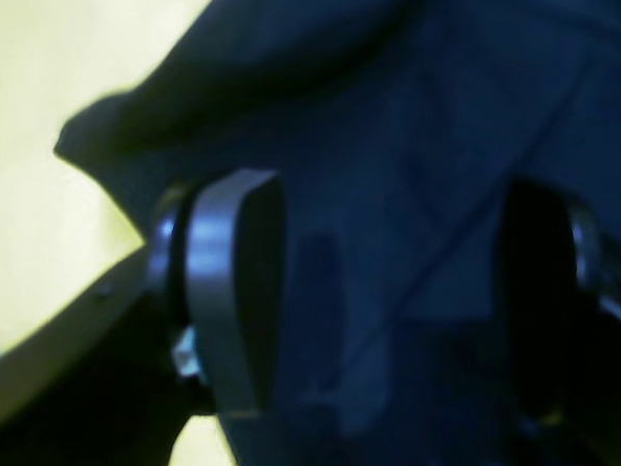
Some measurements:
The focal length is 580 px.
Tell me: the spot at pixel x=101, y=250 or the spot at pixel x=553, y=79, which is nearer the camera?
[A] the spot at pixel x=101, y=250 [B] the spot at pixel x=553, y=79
B
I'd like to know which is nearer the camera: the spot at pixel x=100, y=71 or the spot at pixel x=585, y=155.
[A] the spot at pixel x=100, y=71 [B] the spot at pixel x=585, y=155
B
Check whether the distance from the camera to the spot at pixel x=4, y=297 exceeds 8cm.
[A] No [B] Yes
B
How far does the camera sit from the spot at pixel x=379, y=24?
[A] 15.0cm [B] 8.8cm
A
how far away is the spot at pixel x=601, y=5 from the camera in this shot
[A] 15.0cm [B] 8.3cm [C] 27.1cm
A
